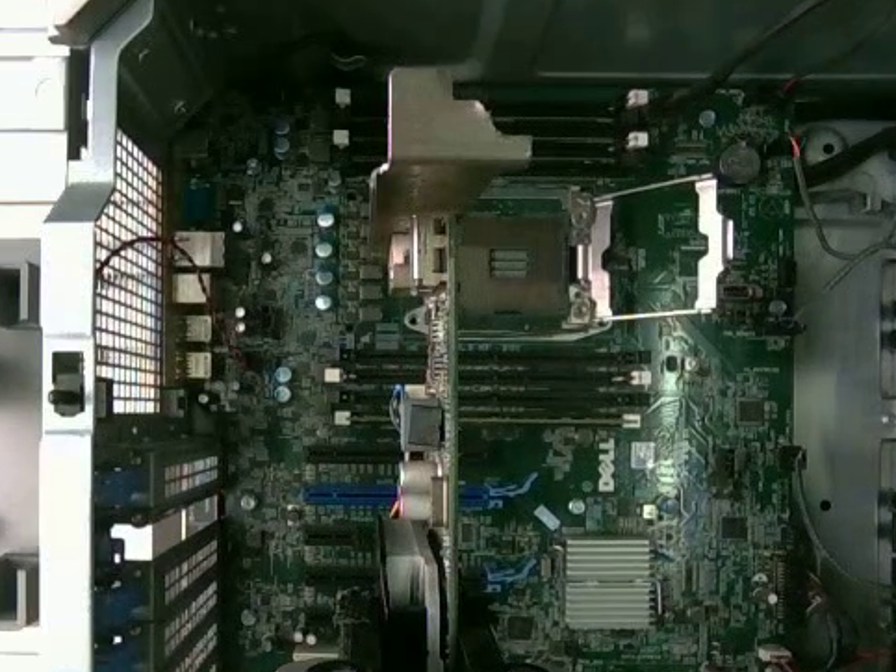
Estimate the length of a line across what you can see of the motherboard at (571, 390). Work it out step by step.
Real span ~ 30.2 cm
Edges: (188, 388), (790, 392)
Apparent span = sqrt((790 - 188)**2 + (392 - 388)**2) = 602 px
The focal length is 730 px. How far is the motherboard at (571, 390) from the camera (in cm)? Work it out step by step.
Depth = focal length * real span / apparent span = 730 * 30.2 / 602 = 36.6 cm
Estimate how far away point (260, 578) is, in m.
0.372
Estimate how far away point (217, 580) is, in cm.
36.1
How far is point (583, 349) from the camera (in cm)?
36.6
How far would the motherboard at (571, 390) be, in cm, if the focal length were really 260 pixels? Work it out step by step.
Depth = focal length * real span / apparent span = 260 * 30.2 / 602 = 13.0 cm
